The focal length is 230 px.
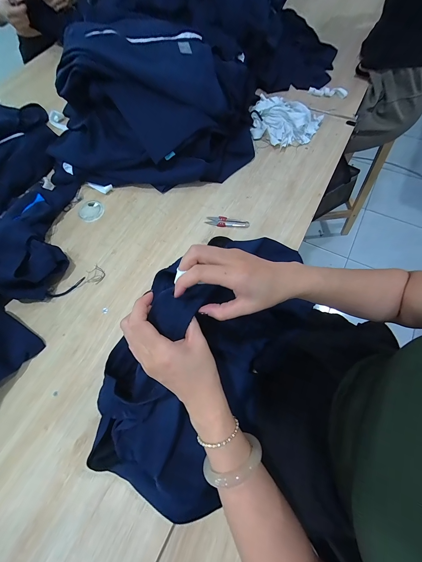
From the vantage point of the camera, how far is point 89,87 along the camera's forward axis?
1.676 feet

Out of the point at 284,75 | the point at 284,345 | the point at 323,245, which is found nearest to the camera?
the point at 284,345

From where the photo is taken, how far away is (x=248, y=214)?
55.8 cm

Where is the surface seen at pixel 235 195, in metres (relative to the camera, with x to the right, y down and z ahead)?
(0.062, -0.220, 0.591)

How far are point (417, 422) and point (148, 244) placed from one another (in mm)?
517

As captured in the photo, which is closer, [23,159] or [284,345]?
[284,345]

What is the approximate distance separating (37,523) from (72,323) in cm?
30.6

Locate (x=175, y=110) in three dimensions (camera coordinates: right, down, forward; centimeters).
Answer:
(-8.1, -38.7, 52.3)

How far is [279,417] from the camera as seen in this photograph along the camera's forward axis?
1.294ft

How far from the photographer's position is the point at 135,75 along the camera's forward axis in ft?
1.70

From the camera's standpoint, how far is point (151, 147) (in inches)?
21.32

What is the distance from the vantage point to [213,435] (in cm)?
25.1

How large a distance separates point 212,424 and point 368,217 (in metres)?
1.61

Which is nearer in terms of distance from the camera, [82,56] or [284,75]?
[82,56]

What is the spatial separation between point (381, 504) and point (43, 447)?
1.561 feet

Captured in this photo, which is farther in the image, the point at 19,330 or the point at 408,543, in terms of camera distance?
the point at 19,330

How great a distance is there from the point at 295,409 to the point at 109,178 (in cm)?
66.1

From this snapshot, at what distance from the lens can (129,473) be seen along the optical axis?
1.194 ft

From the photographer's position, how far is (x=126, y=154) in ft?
1.85

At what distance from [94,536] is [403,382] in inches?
18.71

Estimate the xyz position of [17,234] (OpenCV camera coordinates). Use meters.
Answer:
(-0.382, -0.093, 0.453)

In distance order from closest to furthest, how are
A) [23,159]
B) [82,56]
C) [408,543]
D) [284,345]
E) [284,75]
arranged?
[408,543] < [284,345] < [82,56] < [23,159] < [284,75]

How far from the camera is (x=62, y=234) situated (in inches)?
21.83
